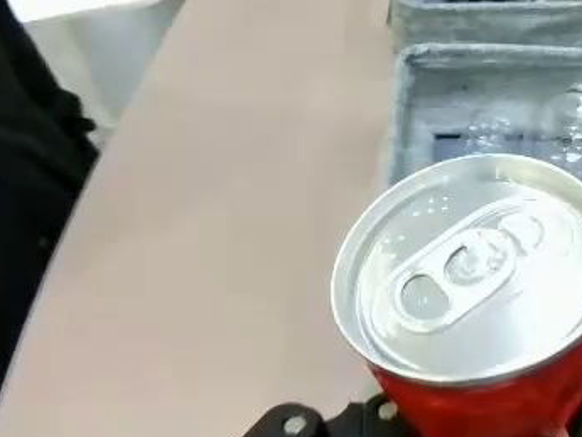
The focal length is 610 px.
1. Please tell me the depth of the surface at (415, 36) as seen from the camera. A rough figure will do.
0.61 m.
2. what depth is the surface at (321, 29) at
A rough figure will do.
0.75 m.
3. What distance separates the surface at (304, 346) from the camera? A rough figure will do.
0.47 m.
